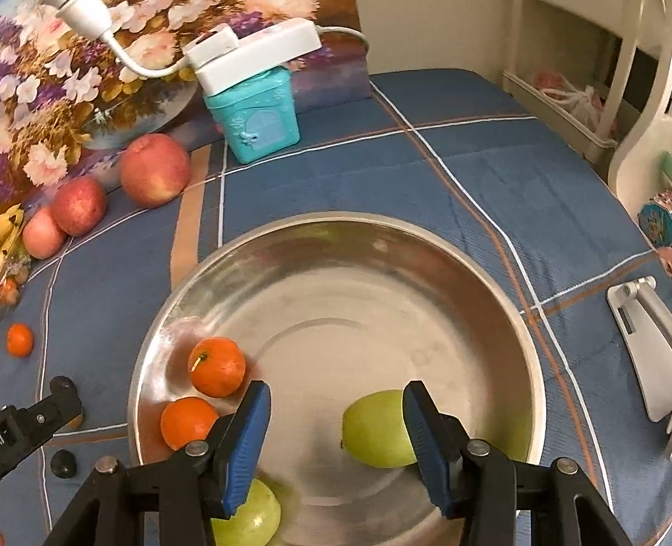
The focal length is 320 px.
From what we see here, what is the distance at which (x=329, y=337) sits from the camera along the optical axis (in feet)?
0.62

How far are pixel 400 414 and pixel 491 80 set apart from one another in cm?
53.0

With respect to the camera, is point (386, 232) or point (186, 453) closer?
point (186, 453)

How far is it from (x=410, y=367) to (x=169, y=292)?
0.590 feet

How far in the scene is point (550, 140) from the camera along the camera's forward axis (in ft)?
0.91

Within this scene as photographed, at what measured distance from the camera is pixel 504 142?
275 mm

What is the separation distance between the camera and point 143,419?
0.14 metres

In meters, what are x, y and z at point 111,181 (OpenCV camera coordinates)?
(-0.292, -0.129, 0.326)

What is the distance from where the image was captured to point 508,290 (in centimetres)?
18.2

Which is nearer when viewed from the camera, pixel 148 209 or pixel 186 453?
pixel 186 453

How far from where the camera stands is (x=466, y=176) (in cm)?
24.8

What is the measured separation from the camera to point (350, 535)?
122 millimetres

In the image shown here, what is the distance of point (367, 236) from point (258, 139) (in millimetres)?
167

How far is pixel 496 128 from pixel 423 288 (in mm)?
237

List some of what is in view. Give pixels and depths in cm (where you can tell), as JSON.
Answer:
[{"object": "stand", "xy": [649, 357]}, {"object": "steel bowl", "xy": [511, 313], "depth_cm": 14.6}]

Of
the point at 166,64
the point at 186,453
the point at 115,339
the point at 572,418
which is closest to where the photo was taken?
the point at 186,453

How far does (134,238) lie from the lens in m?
0.26

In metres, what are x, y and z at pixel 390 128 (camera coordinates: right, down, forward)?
(0.056, -0.152, 0.301)
